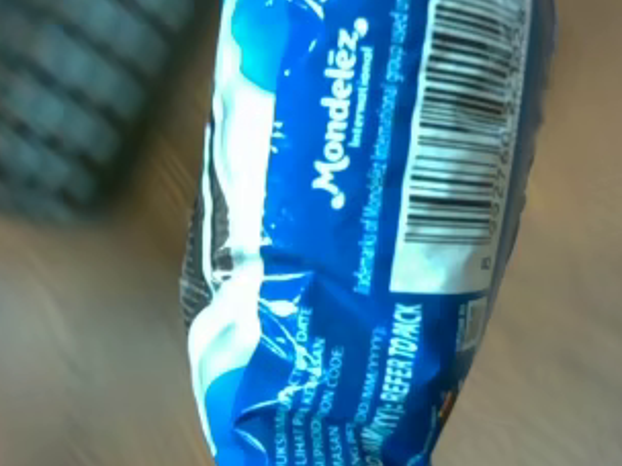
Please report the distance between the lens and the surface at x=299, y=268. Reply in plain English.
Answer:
72 mm.
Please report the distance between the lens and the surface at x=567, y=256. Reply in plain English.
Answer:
253 mm.
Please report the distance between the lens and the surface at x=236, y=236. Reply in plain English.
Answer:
76 mm.
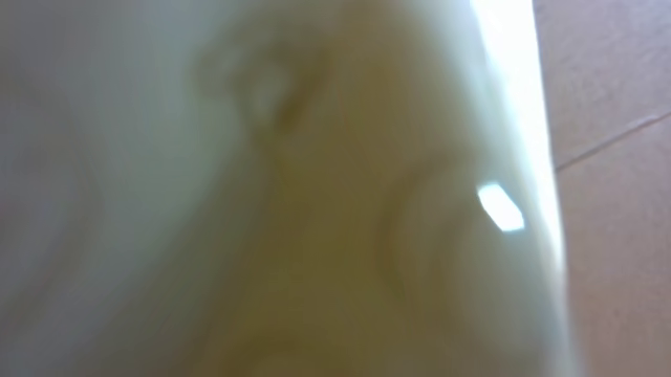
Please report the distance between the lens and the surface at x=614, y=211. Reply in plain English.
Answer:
251 mm.
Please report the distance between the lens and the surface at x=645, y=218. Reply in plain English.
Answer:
250 mm.
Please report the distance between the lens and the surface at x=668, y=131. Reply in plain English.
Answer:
237 mm.
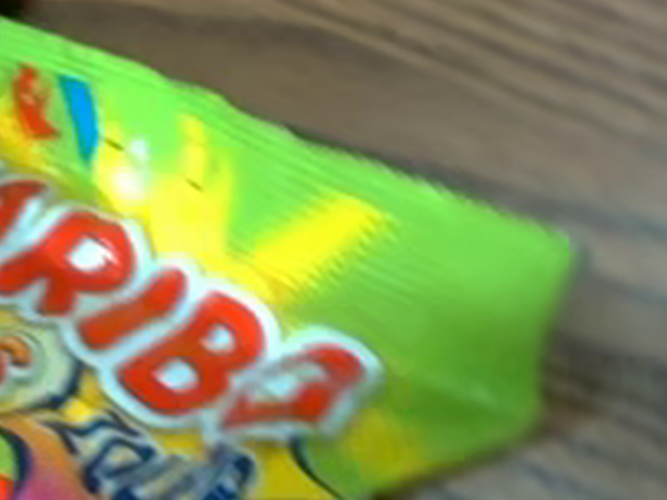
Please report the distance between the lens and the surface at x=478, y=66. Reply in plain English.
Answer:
190 mm.
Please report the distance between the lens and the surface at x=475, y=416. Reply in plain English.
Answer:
132 mm.
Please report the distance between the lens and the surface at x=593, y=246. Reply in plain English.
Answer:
178 mm.
